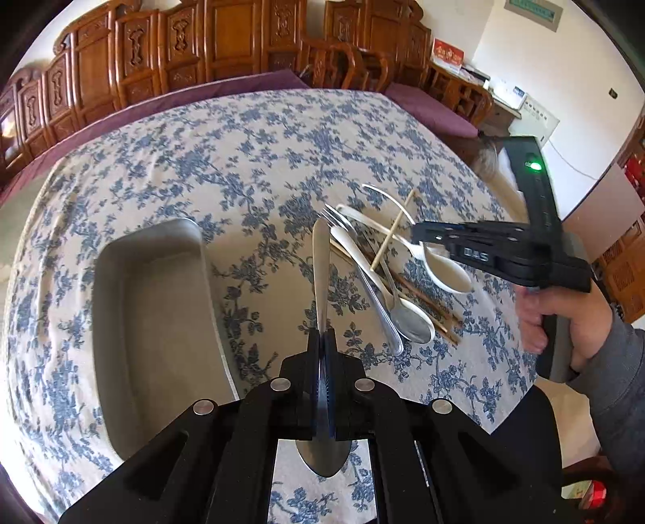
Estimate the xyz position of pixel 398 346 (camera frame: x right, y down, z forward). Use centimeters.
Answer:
(7.6, 7.1, 23.2)

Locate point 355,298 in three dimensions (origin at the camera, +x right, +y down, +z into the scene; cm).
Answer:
(3.4, 2.5, 25.6)

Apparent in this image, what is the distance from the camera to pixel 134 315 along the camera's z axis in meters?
0.203

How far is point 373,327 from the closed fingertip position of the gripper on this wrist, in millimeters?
125

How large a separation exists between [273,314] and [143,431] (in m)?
0.180

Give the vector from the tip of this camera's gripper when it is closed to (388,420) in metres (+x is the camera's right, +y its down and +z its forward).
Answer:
(0.020, 0.008, -0.069)

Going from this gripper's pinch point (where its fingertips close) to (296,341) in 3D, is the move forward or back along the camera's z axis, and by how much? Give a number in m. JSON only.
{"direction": "forward", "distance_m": 0.094}

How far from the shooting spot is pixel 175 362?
192mm

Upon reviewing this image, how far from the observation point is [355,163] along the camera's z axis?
37.5 cm

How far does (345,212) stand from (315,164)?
0.363 feet

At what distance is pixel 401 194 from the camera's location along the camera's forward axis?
1.163 ft

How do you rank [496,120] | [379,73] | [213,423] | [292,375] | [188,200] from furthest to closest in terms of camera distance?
1. [496,120]
2. [379,73]
3. [188,200]
4. [292,375]
5. [213,423]

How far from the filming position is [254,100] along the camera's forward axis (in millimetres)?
468

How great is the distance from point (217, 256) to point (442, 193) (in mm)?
367

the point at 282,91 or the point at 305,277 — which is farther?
the point at 282,91

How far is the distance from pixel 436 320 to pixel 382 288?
0.074 metres

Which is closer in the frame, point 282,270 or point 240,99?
point 282,270

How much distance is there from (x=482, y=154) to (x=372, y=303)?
5.665 ft

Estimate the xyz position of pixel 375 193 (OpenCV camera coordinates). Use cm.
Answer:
(7.7, -11.8, 34.4)

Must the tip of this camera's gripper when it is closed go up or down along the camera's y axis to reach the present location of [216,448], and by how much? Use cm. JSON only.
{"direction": "down", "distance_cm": 1.7}

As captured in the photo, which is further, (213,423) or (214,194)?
(214,194)

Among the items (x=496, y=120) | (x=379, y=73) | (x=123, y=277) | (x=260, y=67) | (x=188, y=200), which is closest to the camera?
(x=123, y=277)

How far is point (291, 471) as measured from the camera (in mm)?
163

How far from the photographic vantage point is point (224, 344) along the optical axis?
0.580 ft

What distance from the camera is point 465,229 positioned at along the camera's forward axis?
0.212 meters

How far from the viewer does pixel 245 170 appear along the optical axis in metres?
0.328

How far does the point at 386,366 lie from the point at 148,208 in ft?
1.161
